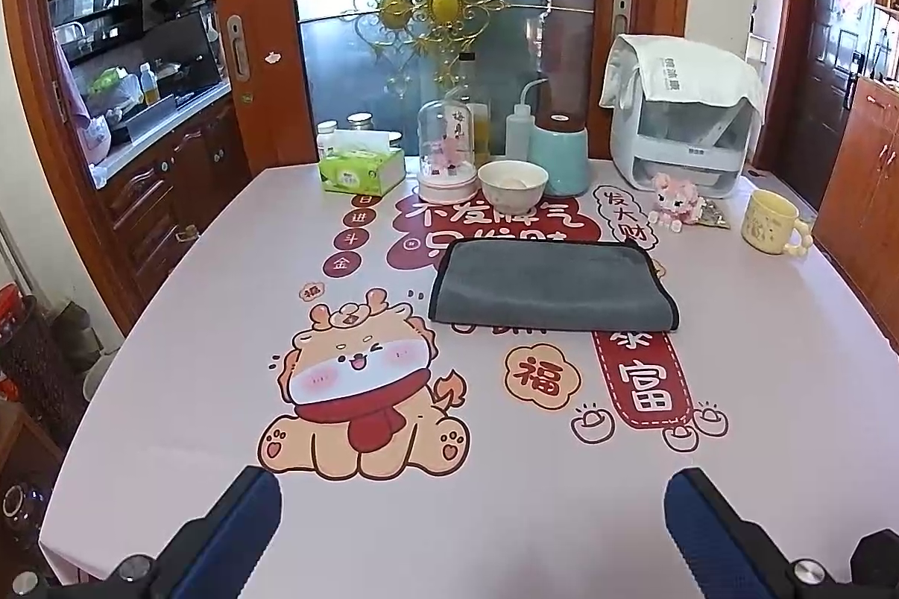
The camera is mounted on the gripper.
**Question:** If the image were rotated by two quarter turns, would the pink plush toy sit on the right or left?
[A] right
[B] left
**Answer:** [B]

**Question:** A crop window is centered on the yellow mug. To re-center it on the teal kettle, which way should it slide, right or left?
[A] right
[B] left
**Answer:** [B]

